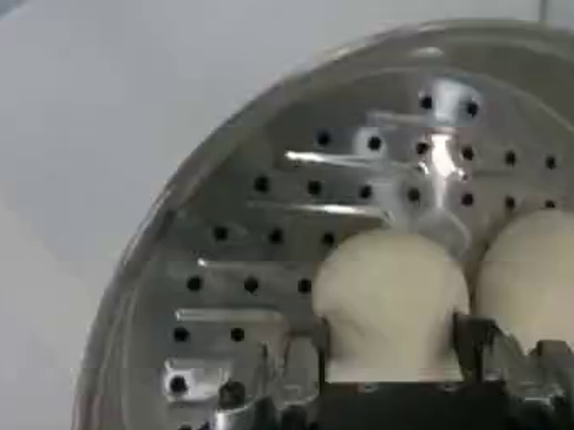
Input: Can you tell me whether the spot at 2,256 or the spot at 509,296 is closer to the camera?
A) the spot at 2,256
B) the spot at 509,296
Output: B
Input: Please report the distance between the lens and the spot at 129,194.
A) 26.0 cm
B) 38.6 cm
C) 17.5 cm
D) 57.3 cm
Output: B
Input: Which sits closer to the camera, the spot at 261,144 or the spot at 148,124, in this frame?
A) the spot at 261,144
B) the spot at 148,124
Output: A
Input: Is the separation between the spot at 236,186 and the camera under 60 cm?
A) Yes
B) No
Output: A
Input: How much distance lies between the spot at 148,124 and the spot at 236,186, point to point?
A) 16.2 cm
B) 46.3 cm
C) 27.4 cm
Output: A
